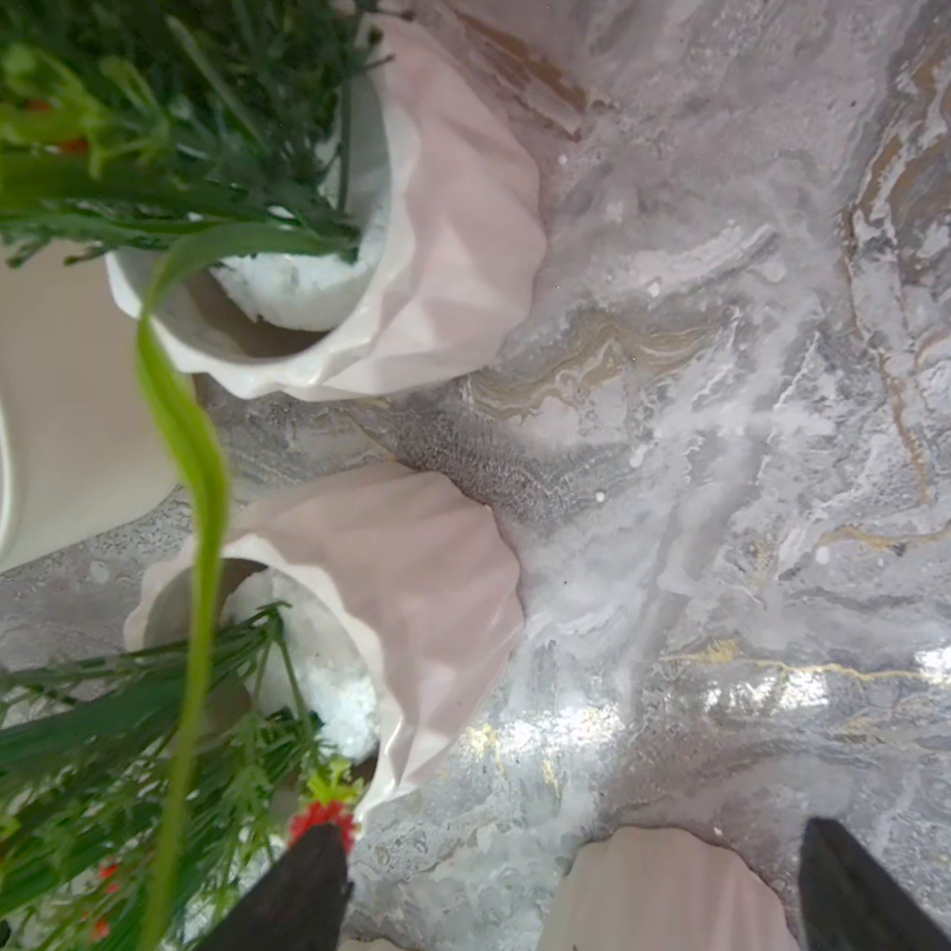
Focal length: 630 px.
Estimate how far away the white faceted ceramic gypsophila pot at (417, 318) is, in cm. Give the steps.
Physical size ~ 8.3 cm
Edge pixels: (282, 391), (494, 110)
Apparent size = sqrt((494 - 282)**2 + (391 - 110)**2) = 352 px
Depth = focal length * physical size / apparent size = 630 * 8.3 / 352 = 14.9 cm
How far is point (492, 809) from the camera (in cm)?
24.8
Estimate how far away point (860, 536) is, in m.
0.188
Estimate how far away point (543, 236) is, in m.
0.188
